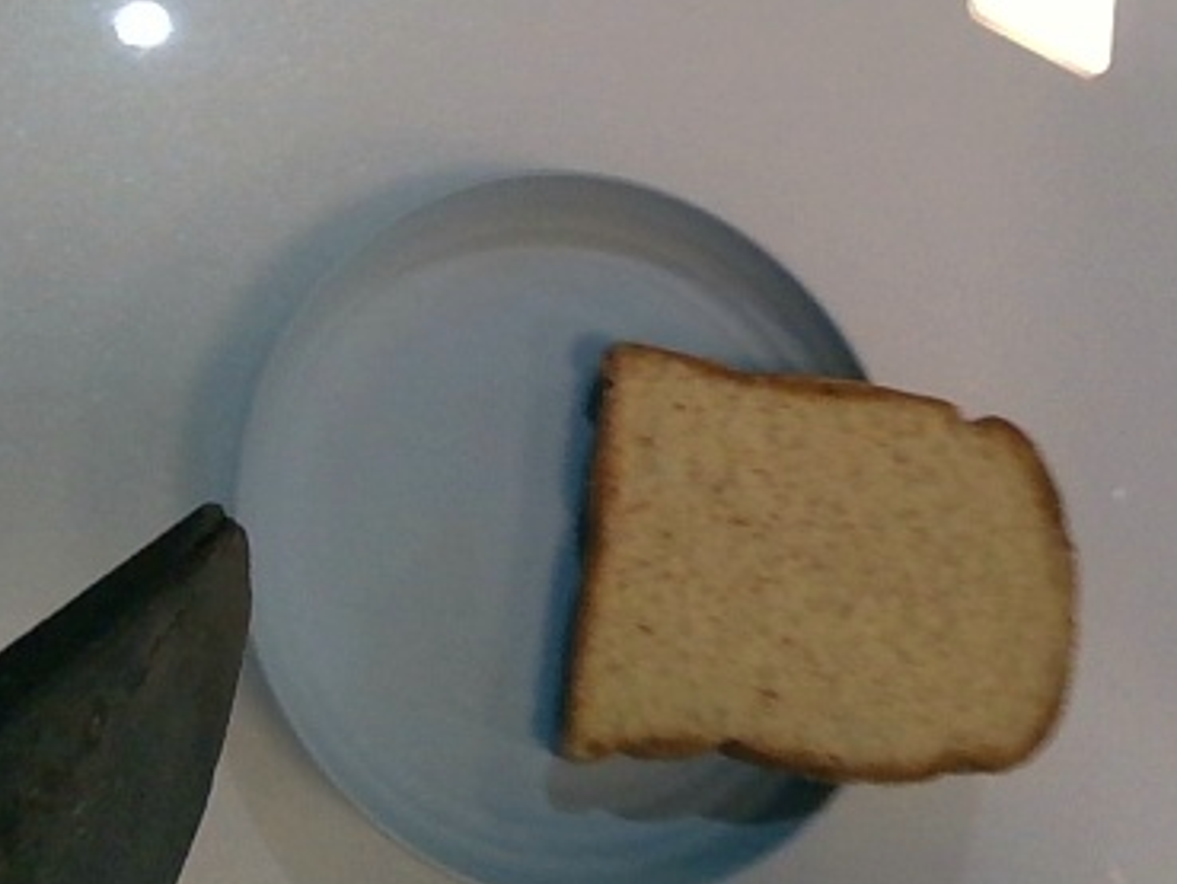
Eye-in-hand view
3 in of clearance, enough for the bread at pixel (811,569)?
[1] Yes
[2] No
2

depth of the bread at pixel (811,569)
[1] 9.1 in
[2] 13.9 in
2

